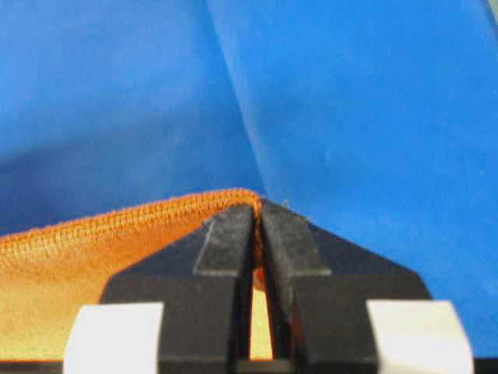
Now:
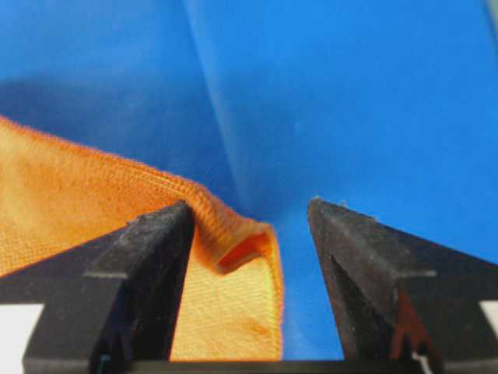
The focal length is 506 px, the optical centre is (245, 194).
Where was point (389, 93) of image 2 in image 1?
[405, 117]
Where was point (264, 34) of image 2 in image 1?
[287, 65]
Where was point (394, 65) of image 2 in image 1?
[408, 90]
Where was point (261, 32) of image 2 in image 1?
[284, 63]
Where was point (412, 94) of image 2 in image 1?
[426, 117]
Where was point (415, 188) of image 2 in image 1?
[431, 206]
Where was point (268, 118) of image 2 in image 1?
[293, 143]
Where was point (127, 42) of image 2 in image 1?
[161, 76]
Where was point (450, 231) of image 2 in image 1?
[466, 245]
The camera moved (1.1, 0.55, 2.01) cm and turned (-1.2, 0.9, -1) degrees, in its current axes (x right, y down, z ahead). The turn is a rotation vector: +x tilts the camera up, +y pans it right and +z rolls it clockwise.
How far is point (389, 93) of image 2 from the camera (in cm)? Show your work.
In image 1: (405, 117)
Lens distortion: small
With the camera's turn undone = (405, 117) rotated by (1.2, -0.9, 1) degrees = (398, 109)
Shift in y = 109 - 93 = 16 px
Pixels from centre = 109 - 194 = -85 px
Depth = (focal length × move down - pixels from centre × move ahead) / shift = (506 × 0.55 - (-85) × 2.01) / 16 = (278.3 - (-170.85)) / 16 = 449.15 / 16 = 28.1 cm
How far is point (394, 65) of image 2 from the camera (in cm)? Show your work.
In image 1: (408, 90)
Lens distortion: small
With the camera's turn undone = (408, 90) rotated by (1.2, -0.9, 1) degrees = (402, 82)
Shift in y = 82 - 65 = 17 px
Pixels from centre = 82 - 194 = -112 px
Depth = (focal length × move down - pixels from centre × move ahead) / shift = (506 × 0.55 - (-112) × 2.01) / 17 = (278.3 - (-225.12)) / 17 = 503.42 / 17 = 29.6 cm
